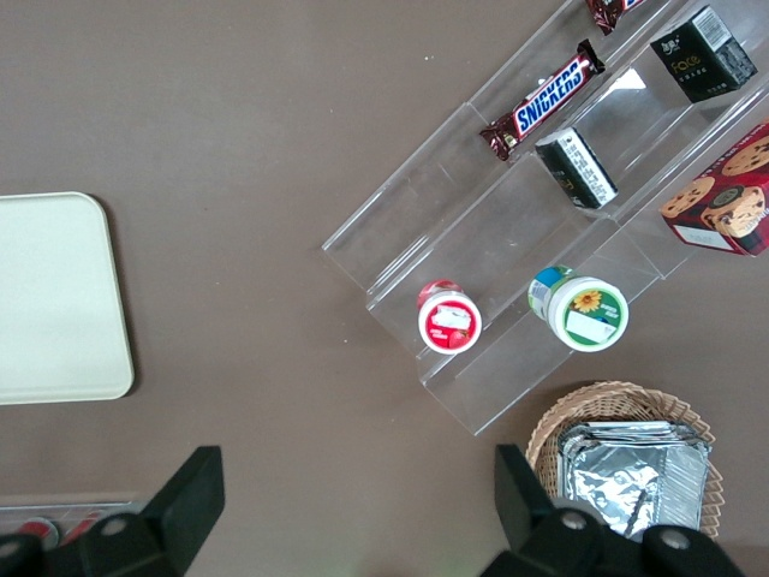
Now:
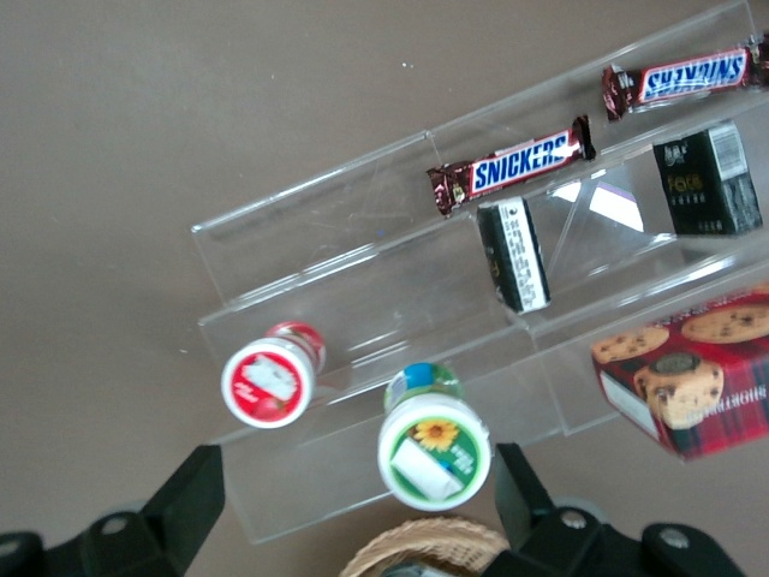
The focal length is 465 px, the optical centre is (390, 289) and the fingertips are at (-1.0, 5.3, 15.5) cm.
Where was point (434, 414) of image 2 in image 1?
[581, 289]
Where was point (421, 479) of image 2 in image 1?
[588, 332]
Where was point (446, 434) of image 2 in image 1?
[594, 298]
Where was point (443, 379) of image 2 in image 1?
[565, 272]
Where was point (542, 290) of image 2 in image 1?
[609, 185]
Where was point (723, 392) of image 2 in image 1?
[766, 201]
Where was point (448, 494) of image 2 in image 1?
[609, 335]
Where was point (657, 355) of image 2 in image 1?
[711, 195]
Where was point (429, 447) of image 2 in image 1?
[586, 311]
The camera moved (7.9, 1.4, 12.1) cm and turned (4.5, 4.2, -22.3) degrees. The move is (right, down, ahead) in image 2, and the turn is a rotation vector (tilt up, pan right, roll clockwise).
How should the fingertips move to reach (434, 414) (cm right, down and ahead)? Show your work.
In image 1: (581, 289)
Lens distortion: small
Corrected for the turn = (581, 289) rotated by (-4.5, -4.2, 22.3) degrees = (524, 389)
Disparity in x = 524 − 434 = 90 px
Pixels from centre = 524 − 390 = 134 px
Depth = (focal length × move right − pixels from centre × move ahead) ÷ disparity = (465 × 7.9 − 134 × 12.1) ÷ 90 = (3673.5 − 1621.4) ÷ 90 = 2052.1 ÷ 90 = 22.8 cm
Right of the camera = (x − centre x) × depth ÷ focal length = (434 − 390) × 22.8 ÷ 465 = 2.2 cm
Down from the camera = (y − centre y) × depth ÷ focal length = (414 − 289) × 22.8 ÷ 465 = 6.1 cm
Offset = (right, down, depth) − fingertips = (2.2, 6.1, 22.8) − (-1.0, 5.3, 15.5) = (3.2, 0.8, 7.3) cm
Would the fingertips close on that exact spot? no
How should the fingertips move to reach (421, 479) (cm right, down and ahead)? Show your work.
In image 1: (588, 332)
Lens distortion: small
Corrected for the turn = (588, 332) rotated by (-4.5, -4.2, 22.3) degrees = (515, 432)
Disparity in x = 515 − 421 = 94 px
Pixels from centre = 515 − 390 = 125 px
Depth = (focal length × move right − pixels from centre × move ahead) ÷ disparity = (465 × 7.9 − 125 × 12.1) ÷ 94 = (3673.5 − 1512.5) ÷ 94 = 2161 ÷ 94 = 23.0 cm
Right of the camera = (x − centre x) × depth ÷ focal length = (421 − 390) × 23.0 ÷ 465 = 1.5 cm
Down from the camera = (y − centre y) × depth ÷ focal length = (479 − 289) × 23.0 ÷ 465 = 9.4 cm
Offset = (right, down, depth) − fingertips = (1.5, 9.4, 23.0) − (-1.0, 5.3, 15.5) = (2.5, 4.1, 7.5) cm
Would the fingertips close on that exact spot? no
